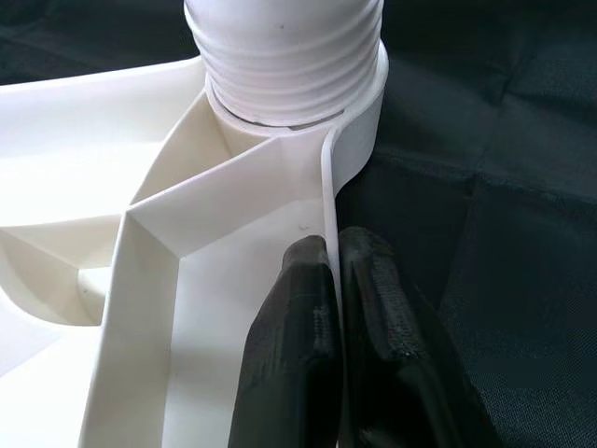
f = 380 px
Prompt: As seen in the photo, which lies farther from the camera: pixel (233, 215) or pixel (300, 79)? Answer in a sentence.
Response: Pixel (233, 215) lies farther out.

Prompt: distance camera pixel (229, 222)
(in millimeters) Tell me briefly.
Response: About 127 millimetres.

Prompt: Find the distance between pixel (49, 301) and the camera. (in millimeters) Answer in a sentence.
Response: It's about 135 millimetres away.

